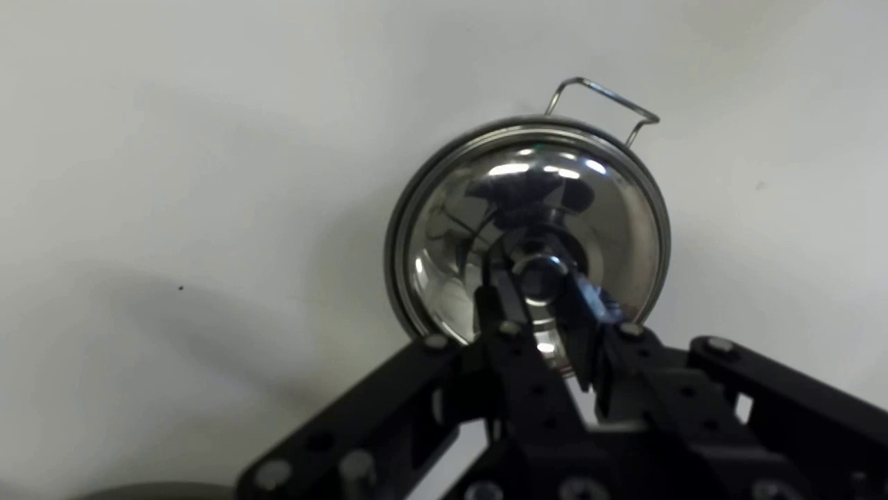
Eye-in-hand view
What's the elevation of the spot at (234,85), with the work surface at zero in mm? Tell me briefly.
Relative to the work surface, the height of the spot at (234,85) is 0 millimetres.
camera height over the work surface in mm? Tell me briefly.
The lens's height over the work surface is 208 millimetres.
